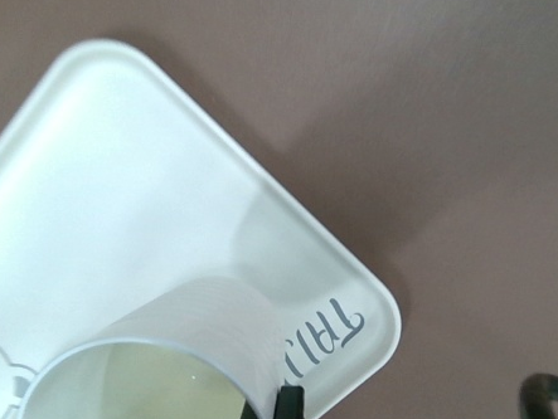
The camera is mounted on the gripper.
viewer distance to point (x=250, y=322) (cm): 18.6
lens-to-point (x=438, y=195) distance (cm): 24.3
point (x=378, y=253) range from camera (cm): 25.3
